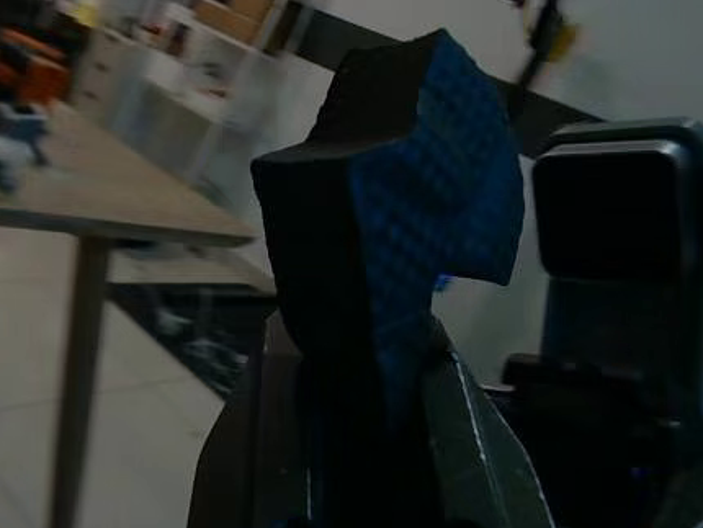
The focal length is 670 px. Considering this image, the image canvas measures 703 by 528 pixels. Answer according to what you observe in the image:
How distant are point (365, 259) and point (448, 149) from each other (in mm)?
17

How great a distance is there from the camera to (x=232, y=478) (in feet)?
0.223

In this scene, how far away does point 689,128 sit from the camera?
7.43 inches

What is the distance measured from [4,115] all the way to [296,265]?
0.763 m

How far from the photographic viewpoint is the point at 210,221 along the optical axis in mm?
818

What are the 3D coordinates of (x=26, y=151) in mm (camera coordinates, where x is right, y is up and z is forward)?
(-320, 111, 627)

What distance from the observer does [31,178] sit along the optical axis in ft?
2.189

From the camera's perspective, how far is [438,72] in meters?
0.075

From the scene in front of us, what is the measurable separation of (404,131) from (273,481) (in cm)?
3.8

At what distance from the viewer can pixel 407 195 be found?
2.74 inches

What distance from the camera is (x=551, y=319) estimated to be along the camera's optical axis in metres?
0.219

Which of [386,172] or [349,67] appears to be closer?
[386,172]

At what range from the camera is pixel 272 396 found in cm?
7.3

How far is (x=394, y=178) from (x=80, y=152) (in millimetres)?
842

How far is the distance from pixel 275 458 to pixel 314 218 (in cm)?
2.4

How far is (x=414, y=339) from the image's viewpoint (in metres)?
0.075

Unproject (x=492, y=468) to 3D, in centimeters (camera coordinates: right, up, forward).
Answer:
(1.4, -2.0, 7.0)

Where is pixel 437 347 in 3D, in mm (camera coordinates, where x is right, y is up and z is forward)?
(10, -10, 82)

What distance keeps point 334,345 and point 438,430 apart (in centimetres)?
1.4
